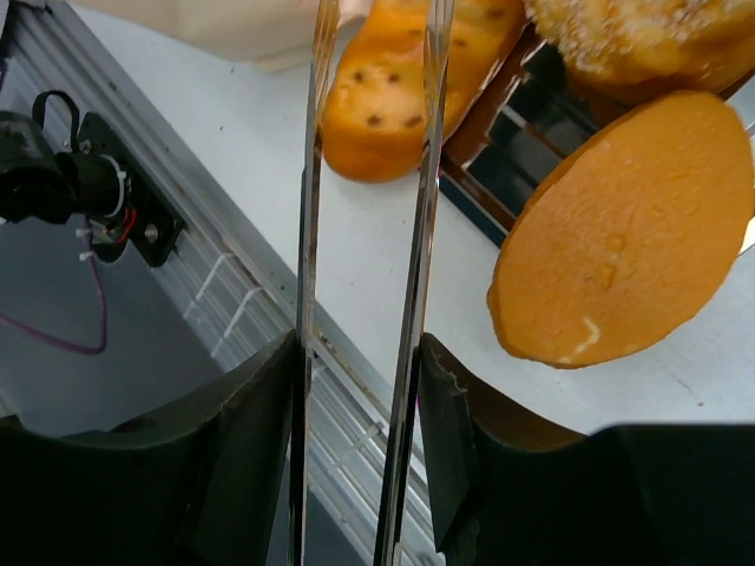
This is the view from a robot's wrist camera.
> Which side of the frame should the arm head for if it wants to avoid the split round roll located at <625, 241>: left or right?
Left.
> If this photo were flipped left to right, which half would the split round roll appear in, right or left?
Left.
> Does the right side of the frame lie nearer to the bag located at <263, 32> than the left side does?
No.
